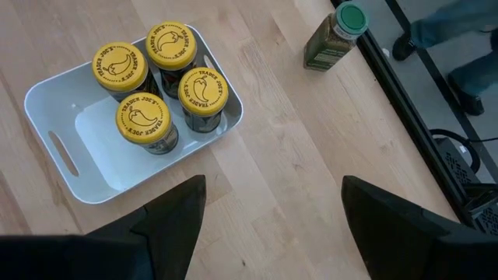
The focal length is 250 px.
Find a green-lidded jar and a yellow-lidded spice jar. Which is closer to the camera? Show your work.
Green-lidded jar: pixel (343, 26), depth ~ 30.0 cm
Yellow-lidded spice jar: pixel (203, 90), depth ~ 24.9 cm
Comparison: 24.9 < 30.0
Closer: yellow-lidded spice jar
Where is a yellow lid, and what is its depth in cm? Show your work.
Position in the image: (120, 67)
Edge pixels: (92, 66), (147, 66)
Apparent span = 147 - 92 = 55 px
Real span ~ 5.0 cm
Depth = focal length * real span / apparent span = 250 * 5.0 / 55 = 22.7 cm
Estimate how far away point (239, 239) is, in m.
0.341
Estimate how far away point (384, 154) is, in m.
0.402
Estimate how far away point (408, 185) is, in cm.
40.0
